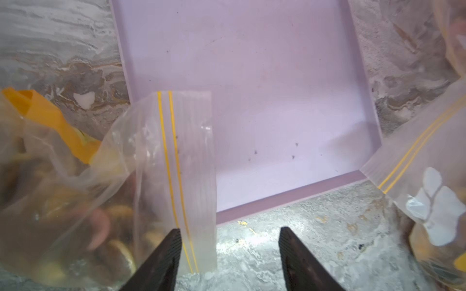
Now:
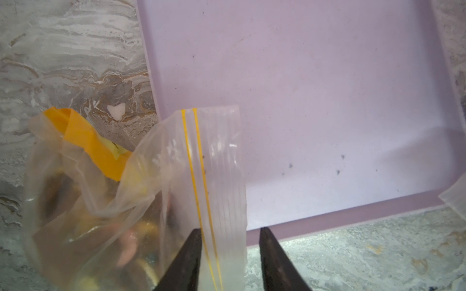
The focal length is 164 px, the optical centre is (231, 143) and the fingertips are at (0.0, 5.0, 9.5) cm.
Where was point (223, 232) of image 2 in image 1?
[195, 212]
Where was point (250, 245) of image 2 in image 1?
[219, 223]
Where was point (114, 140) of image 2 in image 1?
[81, 128]
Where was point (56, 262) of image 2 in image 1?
[18, 249]
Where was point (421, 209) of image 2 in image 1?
[351, 183]
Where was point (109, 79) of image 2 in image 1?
[76, 66]
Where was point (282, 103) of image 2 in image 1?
[247, 98]
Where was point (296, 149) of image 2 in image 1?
[259, 138]
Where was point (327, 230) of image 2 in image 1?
[285, 205]
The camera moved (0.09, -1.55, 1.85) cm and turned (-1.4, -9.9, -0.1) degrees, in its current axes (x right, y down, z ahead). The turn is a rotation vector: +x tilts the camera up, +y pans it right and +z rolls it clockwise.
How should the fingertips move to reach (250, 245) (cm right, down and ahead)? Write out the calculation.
Same point in image 1: (219, 223)
Lens distortion: small
With the camera's turn undone = (219, 223) rotated by (1.4, 9.9, 0.1) degrees = (247, 218)
Disparity in y = 218 - 245 = -27 px
Pixels from centre = 218 - 143 = 75 px
Depth = (focal length * move down - pixels from centre * move ahead) / disparity = (164 * (-1.55) - 75 * 1.85) / (-27) = (-254.2 - 138.75) / (-27) = -392.95 / (-27) = 14.6 cm
Right of the camera ≈ 1.7 cm
Down from the camera ≈ 8.5 cm
Offset = (right, down, depth) - fingertips = (1.7, 8.5, 14.6) - (0.0, 5.0, 9.5) = (1.7, 3.5, 5.1) cm
Between the fingers? no
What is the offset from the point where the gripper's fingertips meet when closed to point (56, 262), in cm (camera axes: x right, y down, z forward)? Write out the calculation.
Same point in image 1: (18, 249)
Lens distortion: small
With the camera's turn undone = (18, 249) rotated by (1.4, 9.9, 0.1) degrees = (83, 226)
Disparity in y = 226 - 262 = -36 px
Pixels from centre = 226 - 143 = 83 px
Depth = (focal length * move down - pixels from centre * move ahead) / disparity = (164 * (-1.55) - 83 * 1.85) / (-36) = (-254.2 - 153.55) / (-36) = -407.75 / (-36) = 11.3 cm
Right of the camera ≈ -12.1 cm
Down from the camera ≈ 7.7 cm
Offset = (right, down, depth) - fingertips = (-12.1, 7.7, 11.3) - (0.0, 5.0, 9.5) = (-12.1, 2.7, 1.8) cm
Between the fingers? no
